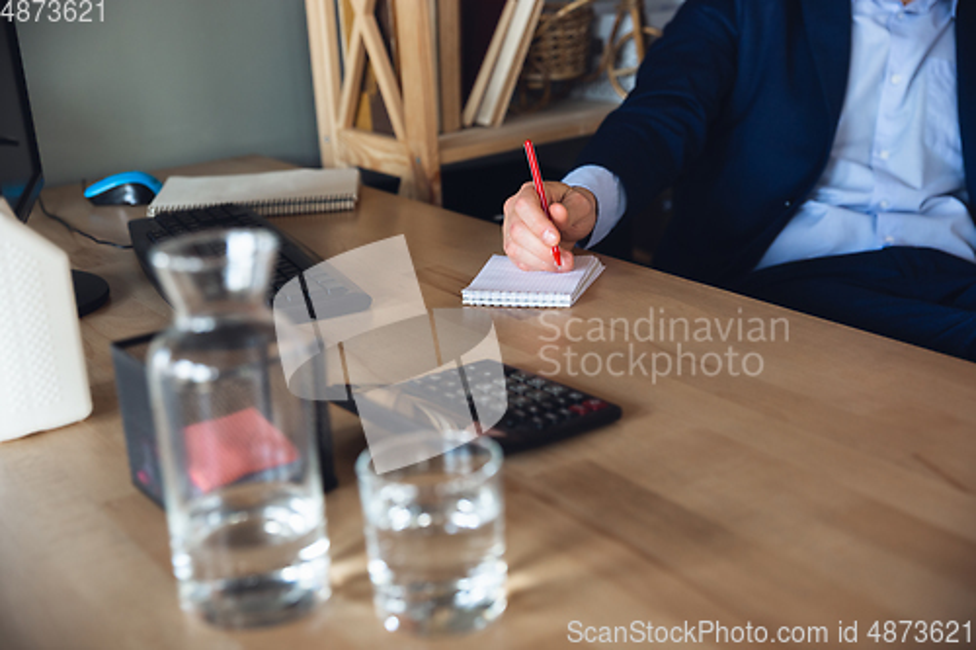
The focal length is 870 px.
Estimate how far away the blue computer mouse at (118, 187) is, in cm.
143.3
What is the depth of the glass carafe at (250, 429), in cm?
49.6
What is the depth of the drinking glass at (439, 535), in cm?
47.9
